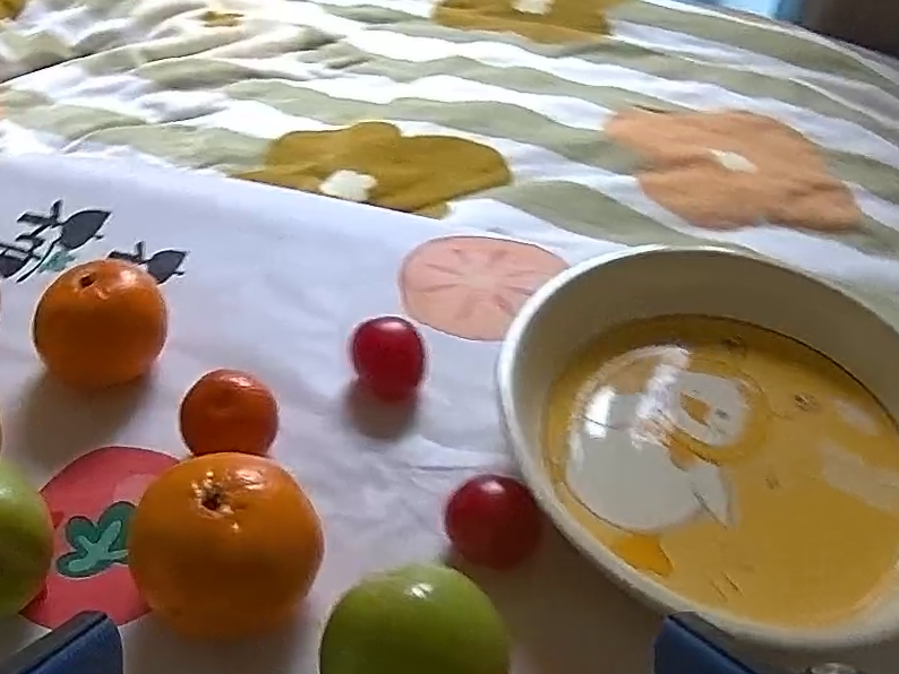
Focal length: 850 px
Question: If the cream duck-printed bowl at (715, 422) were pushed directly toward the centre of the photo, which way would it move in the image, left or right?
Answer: left

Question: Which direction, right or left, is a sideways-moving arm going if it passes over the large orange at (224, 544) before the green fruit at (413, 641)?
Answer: right

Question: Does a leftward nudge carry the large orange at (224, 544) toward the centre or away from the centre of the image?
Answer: away from the centre

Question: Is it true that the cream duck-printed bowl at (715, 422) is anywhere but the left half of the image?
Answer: yes

